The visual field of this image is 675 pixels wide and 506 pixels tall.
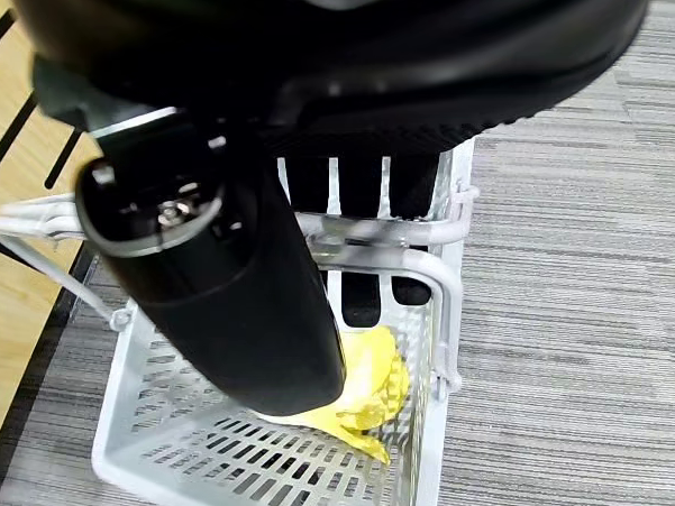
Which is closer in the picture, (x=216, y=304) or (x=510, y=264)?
(x=216, y=304)

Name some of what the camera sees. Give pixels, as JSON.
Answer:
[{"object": "yellow vegetable", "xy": [371, 389]}]

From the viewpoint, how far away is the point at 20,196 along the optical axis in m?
0.536

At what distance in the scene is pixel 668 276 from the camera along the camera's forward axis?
25.13 inches

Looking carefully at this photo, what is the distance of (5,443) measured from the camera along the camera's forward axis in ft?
1.854

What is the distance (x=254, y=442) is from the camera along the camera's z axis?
0.316m

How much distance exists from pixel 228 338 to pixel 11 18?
0.753 meters

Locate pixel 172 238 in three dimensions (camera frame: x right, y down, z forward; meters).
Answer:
(-0.027, -0.002, 0.054)

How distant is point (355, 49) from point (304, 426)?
381 millimetres

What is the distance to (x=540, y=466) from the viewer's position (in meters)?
0.509

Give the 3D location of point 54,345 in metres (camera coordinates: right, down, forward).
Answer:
(-0.544, 0.177, 0.642)

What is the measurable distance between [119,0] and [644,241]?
899mm

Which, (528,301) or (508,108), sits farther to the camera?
(528,301)

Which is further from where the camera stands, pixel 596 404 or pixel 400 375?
pixel 596 404

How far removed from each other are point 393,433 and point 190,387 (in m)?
0.237

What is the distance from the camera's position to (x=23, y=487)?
536 mm

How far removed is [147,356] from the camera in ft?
0.998

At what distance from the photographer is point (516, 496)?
1.619 ft
